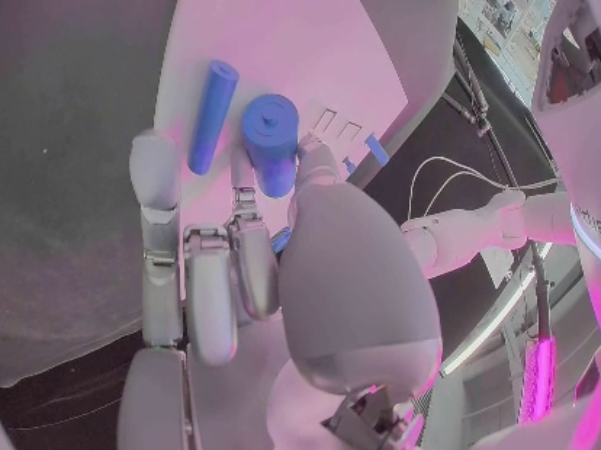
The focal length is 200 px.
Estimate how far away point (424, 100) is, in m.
0.41
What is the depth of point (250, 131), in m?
0.11
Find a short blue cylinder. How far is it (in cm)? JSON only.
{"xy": [221, 83], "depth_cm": 7.3}
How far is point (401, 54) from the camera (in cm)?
17.8
